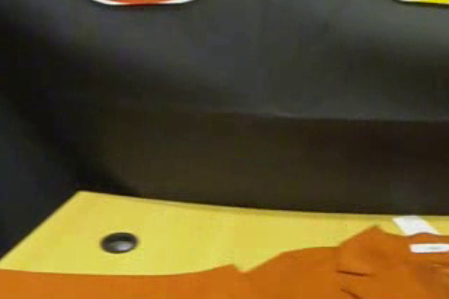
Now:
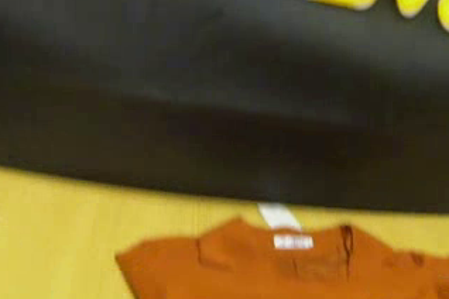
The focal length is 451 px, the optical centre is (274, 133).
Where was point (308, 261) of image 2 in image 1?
[446, 265]
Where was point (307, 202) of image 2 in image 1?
[443, 210]
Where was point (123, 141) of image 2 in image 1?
[257, 161]
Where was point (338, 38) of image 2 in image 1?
[444, 37]
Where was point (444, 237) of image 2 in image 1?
out of view
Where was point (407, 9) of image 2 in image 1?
out of view
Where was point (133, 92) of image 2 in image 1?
[260, 112]
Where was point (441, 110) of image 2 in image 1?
out of view
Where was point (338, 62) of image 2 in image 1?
out of view
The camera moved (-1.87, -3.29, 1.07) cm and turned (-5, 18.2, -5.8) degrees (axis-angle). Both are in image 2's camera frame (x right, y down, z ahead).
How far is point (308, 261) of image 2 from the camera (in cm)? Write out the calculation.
In image 1: (446, 265)
Lens distortion: too large to triangulate
Depth ≈ 51.8 cm
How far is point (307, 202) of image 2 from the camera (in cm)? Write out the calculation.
In image 1: (443, 210)
Lens distortion: too large to triangulate
Depth ≈ 64.8 cm
